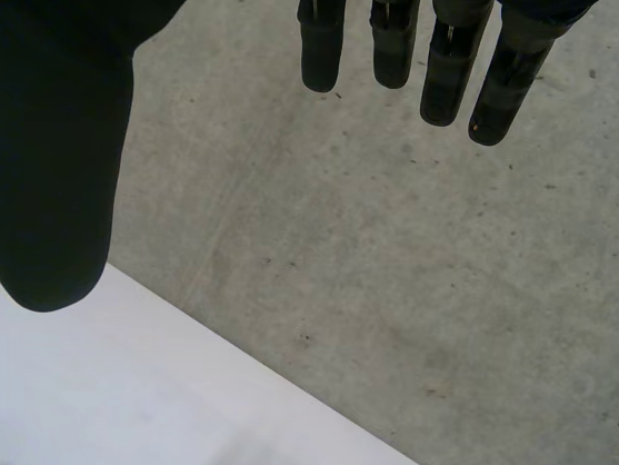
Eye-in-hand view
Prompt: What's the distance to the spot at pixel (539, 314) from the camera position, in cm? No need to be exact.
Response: About 61 cm.

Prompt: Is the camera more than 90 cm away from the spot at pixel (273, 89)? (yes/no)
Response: No.

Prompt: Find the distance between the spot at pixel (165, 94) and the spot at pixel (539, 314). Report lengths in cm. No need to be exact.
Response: About 66 cm.

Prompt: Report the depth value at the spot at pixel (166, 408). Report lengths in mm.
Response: About 491 mm.

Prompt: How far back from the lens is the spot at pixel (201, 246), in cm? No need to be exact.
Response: About 72 cm.

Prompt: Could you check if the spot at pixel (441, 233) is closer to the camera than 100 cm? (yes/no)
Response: Yes.

